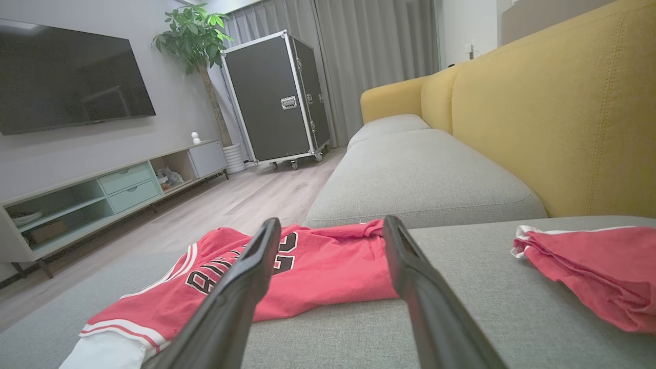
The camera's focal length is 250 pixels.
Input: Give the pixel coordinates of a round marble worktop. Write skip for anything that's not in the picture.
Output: skip
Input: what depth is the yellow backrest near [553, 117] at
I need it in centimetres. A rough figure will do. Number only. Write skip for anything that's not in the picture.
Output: 50
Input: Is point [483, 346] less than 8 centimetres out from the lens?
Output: yes
